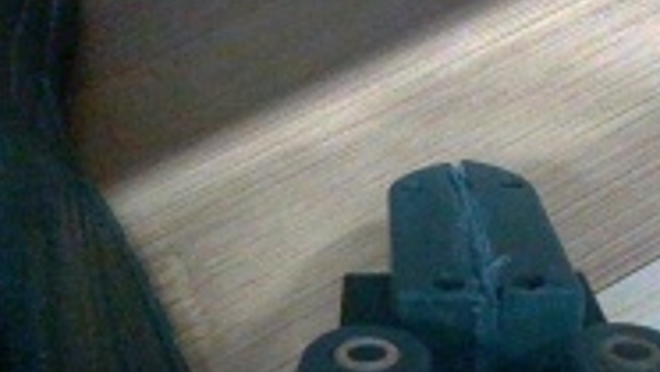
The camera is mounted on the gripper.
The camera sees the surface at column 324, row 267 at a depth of 12.1 centimeters.
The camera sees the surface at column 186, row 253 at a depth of 12.7 centimeters.
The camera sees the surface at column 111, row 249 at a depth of 10.2 centimeters.
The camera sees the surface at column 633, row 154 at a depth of 12.0 centimeters.
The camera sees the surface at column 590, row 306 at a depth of 8.2 centimeters.
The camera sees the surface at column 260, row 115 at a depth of 14.0 centimeters.
